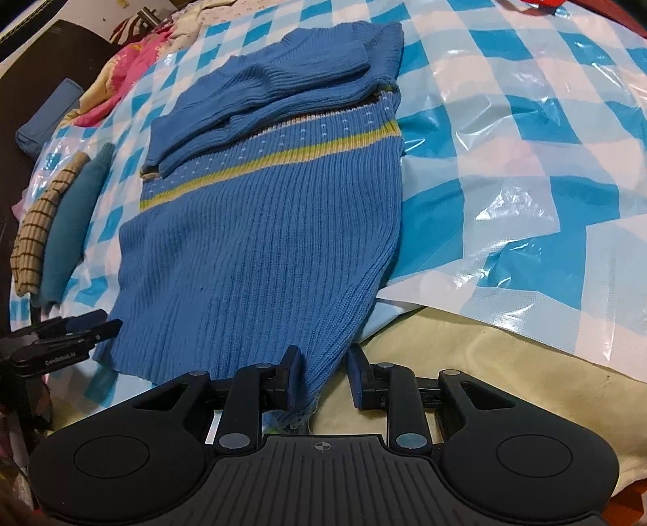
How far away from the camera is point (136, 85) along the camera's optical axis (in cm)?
51.4

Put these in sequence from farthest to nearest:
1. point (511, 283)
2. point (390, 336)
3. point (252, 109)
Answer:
point (252, 109) > point (390, 336) > point (511, 283)

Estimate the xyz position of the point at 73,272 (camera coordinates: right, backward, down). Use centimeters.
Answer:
(-45.6, -41.3, -1.3)

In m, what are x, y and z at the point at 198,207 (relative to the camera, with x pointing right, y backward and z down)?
(-0.117, -0.259, -0.068)

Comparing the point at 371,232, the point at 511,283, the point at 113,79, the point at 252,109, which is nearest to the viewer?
the point at 511,283

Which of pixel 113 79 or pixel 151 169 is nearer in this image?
pixel 151 169

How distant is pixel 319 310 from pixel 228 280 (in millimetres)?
78

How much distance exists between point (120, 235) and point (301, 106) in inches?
10.01

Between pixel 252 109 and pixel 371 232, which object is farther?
pixel 252 109

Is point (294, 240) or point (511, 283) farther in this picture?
point (294, 240)

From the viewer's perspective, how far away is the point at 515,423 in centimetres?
5.6

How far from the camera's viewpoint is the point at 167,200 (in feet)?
1.023

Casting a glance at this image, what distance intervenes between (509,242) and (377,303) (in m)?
0.072

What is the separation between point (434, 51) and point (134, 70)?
0.935 m

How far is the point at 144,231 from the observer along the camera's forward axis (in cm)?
29.3

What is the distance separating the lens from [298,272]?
21.1 cm

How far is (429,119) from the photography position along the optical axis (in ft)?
0.708

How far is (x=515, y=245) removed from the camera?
0.395 ft

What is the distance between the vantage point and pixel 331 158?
9.07 inches

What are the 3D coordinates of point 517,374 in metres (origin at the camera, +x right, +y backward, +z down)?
(0.080, -0.102, 0.039)

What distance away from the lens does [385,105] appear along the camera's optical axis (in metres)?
0.226

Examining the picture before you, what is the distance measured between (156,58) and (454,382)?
1115 mm

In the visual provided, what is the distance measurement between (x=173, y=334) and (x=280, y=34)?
45.4 centimetres
